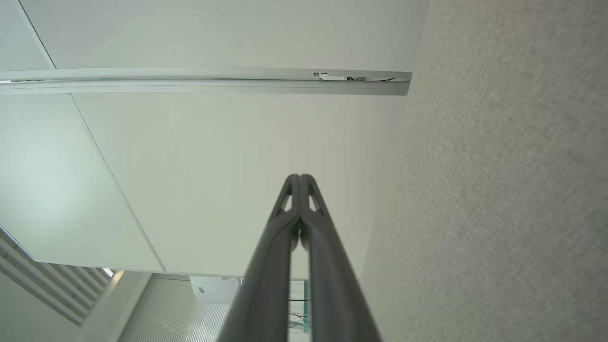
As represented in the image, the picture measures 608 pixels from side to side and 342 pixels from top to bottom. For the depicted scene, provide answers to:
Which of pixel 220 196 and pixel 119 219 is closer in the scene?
pixel 220 196

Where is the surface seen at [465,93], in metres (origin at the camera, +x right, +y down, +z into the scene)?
(0.147, -0.068, 0.208)

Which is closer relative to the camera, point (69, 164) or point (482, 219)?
point (482, 219)

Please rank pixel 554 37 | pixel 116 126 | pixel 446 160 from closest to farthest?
1. pixel 554 37
2. pixel 446 160
3. pixel 116 126

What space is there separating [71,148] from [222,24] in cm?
82.0

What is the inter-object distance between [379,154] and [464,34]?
0.575 metres

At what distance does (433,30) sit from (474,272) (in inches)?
10.52

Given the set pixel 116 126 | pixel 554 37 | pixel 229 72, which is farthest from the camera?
pixel 116 126

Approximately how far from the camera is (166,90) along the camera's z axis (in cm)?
70.4

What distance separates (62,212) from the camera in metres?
1.127

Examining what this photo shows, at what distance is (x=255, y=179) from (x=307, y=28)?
1.757ft

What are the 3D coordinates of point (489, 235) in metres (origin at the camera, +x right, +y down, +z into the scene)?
(0.143, 0.052, 0.174)

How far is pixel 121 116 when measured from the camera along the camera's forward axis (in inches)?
30.62

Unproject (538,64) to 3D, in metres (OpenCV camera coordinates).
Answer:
(0.146, -0.064, 0.136)

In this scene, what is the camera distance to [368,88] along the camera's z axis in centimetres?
65.0

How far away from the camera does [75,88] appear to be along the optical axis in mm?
717

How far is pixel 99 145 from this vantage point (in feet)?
2.821

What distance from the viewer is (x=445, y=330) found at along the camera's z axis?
22.6cm

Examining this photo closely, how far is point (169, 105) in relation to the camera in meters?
0.739

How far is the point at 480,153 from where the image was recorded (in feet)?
0.611

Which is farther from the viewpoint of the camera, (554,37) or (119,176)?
(119,176)

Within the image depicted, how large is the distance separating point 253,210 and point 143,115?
529mm

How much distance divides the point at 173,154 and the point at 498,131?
3.054ft
